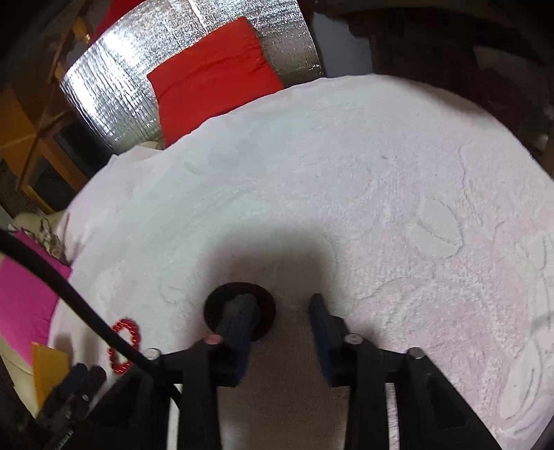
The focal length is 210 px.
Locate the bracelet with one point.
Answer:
[124,342]

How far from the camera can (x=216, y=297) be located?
133 millimetres

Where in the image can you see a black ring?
[268,313]

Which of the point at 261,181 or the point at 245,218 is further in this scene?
the point at 261,181

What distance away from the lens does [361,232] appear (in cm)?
14.0

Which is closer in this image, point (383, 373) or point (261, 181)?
point (383, 373)

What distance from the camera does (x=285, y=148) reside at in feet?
0.745

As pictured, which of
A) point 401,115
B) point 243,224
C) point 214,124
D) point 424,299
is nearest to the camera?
point 424,299

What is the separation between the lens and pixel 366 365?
2.45 inches

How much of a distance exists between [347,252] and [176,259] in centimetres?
15.2

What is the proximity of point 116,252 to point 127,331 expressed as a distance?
15.3 centimetres

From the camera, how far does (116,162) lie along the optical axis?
0.425m

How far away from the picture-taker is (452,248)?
0.109m

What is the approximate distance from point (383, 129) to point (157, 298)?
29.2 centimetres

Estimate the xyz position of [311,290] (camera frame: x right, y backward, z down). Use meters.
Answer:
(0.019, -0.131, 0.029)

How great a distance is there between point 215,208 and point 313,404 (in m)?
0.189

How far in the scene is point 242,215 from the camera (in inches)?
7.32

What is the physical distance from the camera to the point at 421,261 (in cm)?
11.4

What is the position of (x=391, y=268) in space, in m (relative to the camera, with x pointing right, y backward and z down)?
(0.069, -0.120, 0.016)
